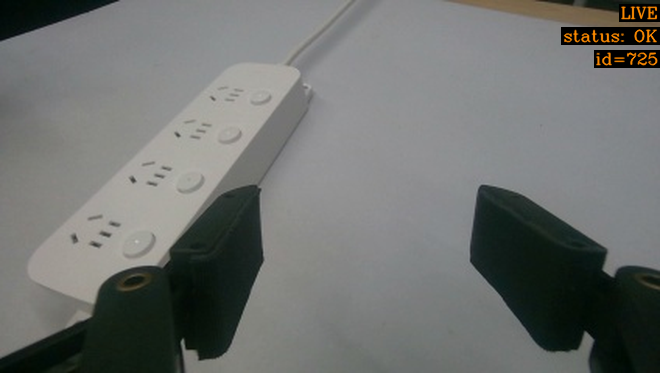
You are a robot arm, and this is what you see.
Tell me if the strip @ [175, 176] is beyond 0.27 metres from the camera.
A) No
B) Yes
A
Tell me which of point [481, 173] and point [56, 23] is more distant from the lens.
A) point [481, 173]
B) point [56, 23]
B
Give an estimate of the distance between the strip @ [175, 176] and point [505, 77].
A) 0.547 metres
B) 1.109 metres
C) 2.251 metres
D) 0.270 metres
D
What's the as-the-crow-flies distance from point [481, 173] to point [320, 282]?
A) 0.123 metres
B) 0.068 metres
A
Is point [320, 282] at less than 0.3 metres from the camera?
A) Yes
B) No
A
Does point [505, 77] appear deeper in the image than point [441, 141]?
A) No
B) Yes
B
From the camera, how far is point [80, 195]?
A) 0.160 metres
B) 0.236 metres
B
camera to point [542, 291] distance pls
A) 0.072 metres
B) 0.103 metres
A
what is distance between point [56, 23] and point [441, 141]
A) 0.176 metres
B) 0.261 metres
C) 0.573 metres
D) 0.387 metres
C
